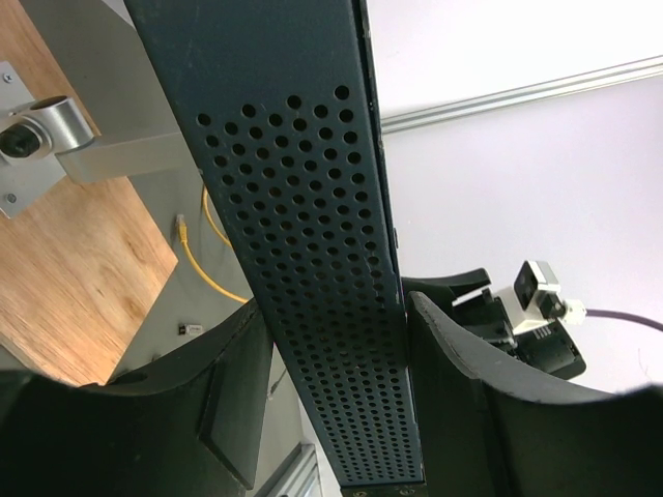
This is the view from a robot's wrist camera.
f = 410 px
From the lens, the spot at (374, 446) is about 17 centimeters away.
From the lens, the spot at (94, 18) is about 47 centimeters away.
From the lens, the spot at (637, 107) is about 89 centimeters away.
